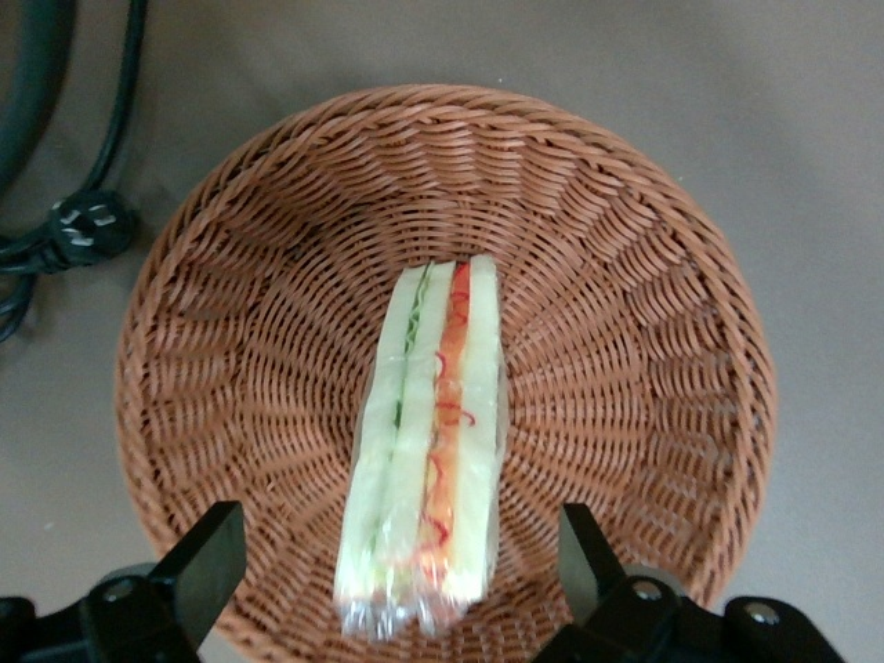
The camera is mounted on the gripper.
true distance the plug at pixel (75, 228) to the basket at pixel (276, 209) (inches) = 4.2
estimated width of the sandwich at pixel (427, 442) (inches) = 2.2
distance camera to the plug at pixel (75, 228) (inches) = 10.5
